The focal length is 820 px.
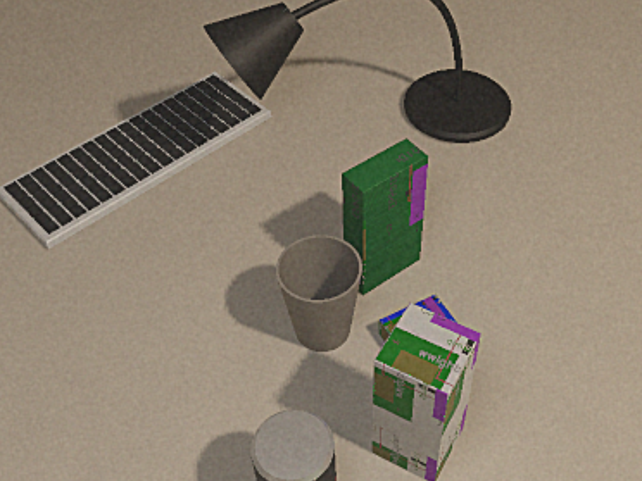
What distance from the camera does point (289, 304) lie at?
0.865 metres

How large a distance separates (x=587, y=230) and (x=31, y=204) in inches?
27.93

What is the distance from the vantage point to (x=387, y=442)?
80.7 centimetres

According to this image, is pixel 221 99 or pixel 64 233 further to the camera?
pixel 221 99

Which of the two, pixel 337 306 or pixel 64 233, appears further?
pixel 64 233

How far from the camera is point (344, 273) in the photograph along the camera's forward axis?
2.984ft

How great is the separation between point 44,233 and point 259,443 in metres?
0.459

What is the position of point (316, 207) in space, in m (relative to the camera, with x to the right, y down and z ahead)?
(-0.005, -0.043, 1.070)

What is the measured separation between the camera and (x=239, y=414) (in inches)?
34.60

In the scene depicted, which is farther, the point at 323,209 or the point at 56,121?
the point at 56,121

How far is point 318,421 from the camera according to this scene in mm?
747

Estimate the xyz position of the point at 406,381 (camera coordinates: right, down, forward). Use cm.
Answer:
(7.4, 12.2, 70.7)

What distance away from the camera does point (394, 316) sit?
917 millimetres

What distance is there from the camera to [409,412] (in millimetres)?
742

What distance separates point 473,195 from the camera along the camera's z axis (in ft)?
3.523

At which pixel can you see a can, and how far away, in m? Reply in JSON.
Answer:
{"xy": [295, 469], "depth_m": 0.718}

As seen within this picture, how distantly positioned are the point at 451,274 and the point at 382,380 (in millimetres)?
293

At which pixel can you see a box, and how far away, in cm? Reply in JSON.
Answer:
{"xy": [421, 390], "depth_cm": 70.3}

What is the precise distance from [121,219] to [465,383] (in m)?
0.525

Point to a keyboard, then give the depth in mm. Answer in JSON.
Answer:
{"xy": [130, 157], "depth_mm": 1119}
